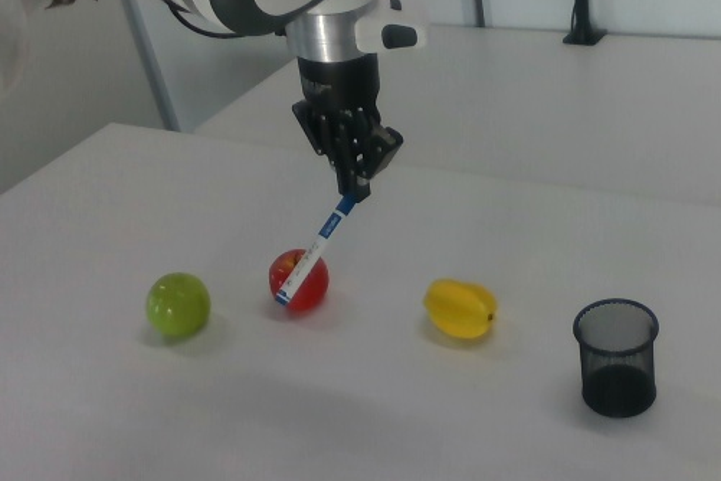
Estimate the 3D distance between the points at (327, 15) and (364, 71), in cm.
7.4
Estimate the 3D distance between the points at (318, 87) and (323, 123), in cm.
6.3
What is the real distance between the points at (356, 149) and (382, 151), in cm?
4.6
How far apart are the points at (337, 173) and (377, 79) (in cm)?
12.6
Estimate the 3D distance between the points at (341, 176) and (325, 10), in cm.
21.3
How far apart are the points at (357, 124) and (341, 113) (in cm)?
2.1
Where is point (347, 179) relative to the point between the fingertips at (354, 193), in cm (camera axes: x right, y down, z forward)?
-0.7, -1.5, -0.7
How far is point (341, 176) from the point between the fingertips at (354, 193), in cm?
2.7
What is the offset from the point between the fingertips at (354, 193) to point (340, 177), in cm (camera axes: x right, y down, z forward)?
-1.3, -1.6, -1.7
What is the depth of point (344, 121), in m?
0.847
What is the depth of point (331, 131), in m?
0.874
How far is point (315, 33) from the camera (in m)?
0.763
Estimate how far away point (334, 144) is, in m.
0.886
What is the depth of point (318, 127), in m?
0.904
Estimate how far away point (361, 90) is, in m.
0.817
